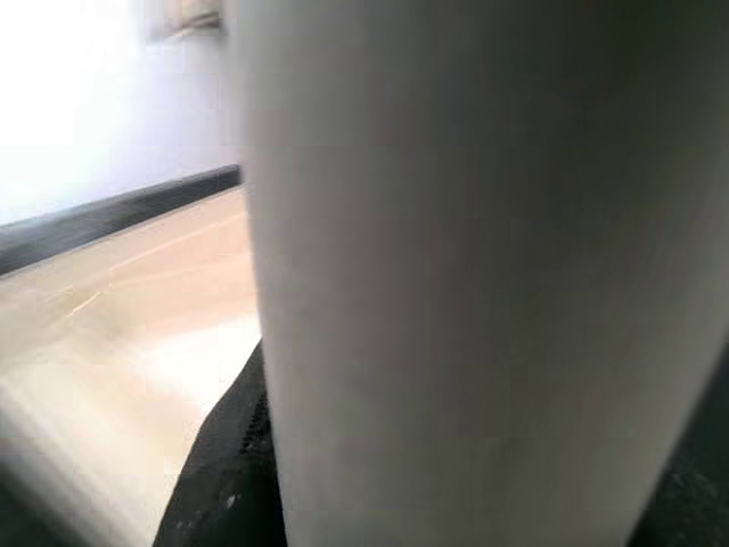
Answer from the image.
Q1. Tell me the distance from the viewpoint to pixel [460, 86].
(a) 2.0 centimeters (b) 1.0 centimeters (c) 4.0 centimeters (d) 0.5 centimeters
A1. c

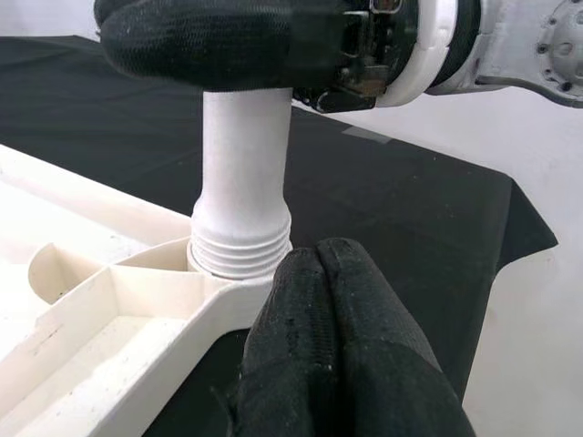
Q2. Tell me the distance from the viewpoint to pixel [97, 362].
(a) 17.9 centimeters (b) 28.1 centimeters
A2. a

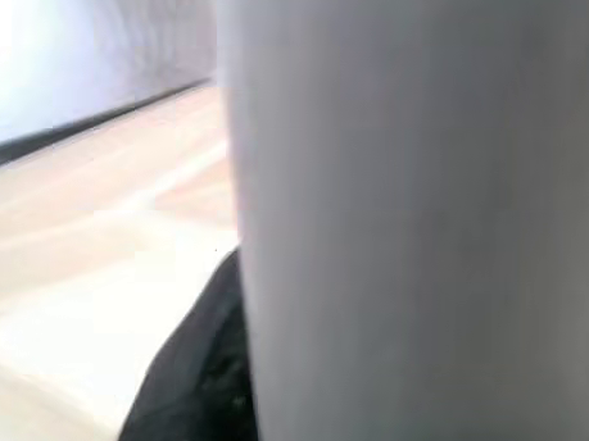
Q3. Tell me the distance from the viewpoint to pixel [463, 136].
(a) 2.2 centimeters (b) 4.2 centimeters
A3. b

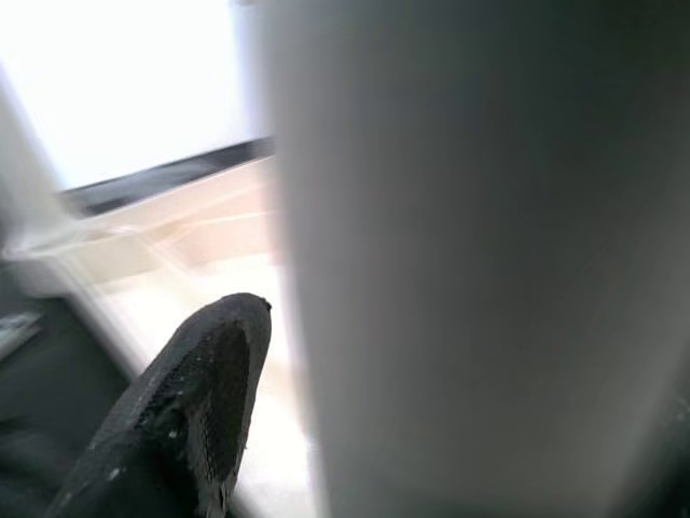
Q4. Tell me the distance from the viewpoint to pixel [665, 70].
(a) 58.4 centimeters (b) 29.7 centimeters (c) 7.7 centimeters (d) 15.1 centimeters
A4. c

